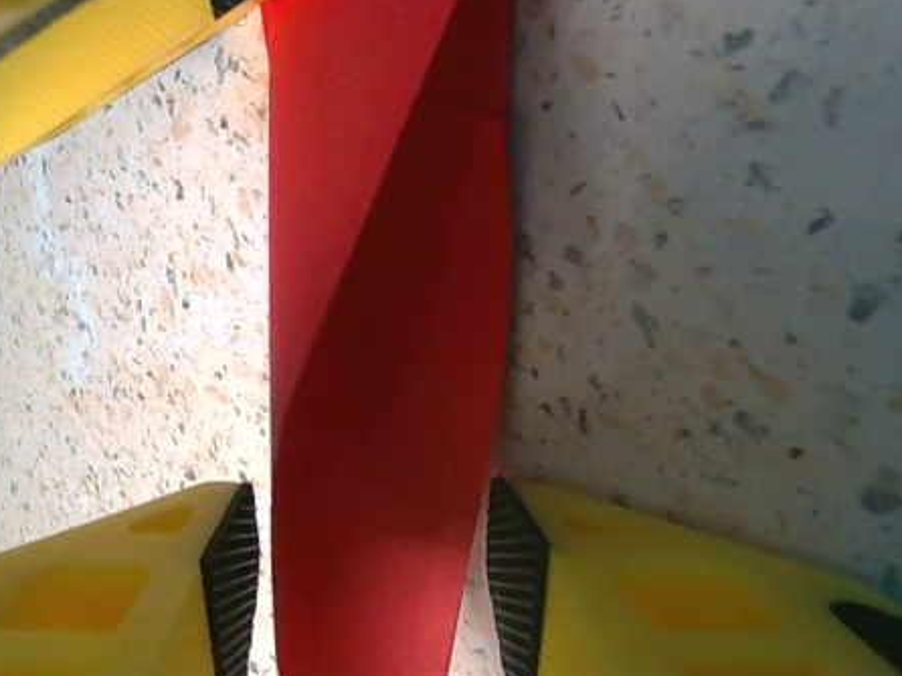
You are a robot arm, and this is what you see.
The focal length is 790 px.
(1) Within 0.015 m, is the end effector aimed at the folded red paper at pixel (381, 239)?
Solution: No
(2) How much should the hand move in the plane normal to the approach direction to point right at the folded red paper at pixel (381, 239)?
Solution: Right by 0.1 cm / up by 3.0 cm
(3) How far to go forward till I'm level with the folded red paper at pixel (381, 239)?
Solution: 1.4 cm
